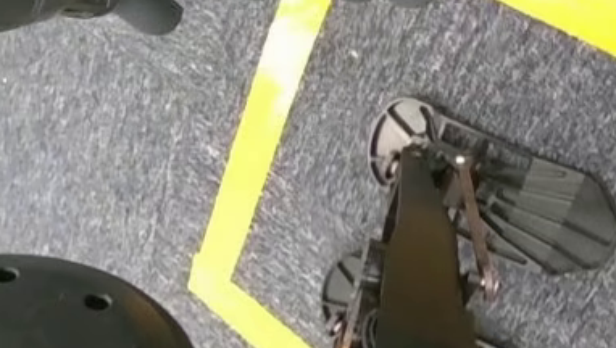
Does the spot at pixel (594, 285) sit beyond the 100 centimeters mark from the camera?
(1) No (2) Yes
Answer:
1
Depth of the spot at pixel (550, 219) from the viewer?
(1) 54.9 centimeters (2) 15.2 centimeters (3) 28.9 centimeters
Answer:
1
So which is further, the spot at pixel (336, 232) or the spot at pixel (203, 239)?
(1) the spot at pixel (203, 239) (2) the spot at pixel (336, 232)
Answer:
1
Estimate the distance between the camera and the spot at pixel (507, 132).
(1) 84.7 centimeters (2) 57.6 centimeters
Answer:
2
